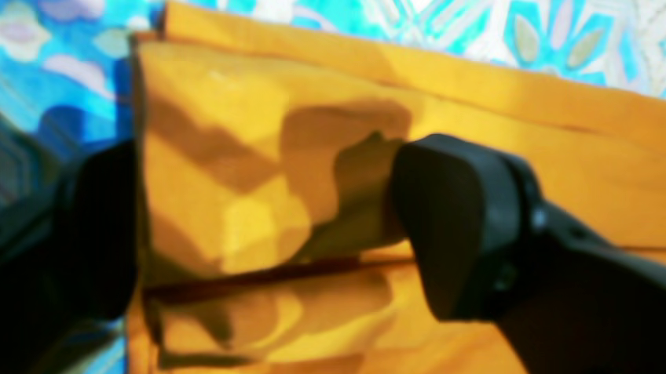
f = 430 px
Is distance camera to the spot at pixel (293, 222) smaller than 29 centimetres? Yes.
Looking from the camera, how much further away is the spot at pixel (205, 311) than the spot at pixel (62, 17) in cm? ~2.1 centimetres.
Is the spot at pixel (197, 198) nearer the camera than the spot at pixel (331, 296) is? Yes.
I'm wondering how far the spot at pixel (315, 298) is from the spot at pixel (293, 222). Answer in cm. ~2.8 centimetres.
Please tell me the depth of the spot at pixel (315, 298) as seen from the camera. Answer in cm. ~13.0 centimetres.
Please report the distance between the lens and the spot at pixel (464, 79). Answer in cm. ~13.9 centimetres.
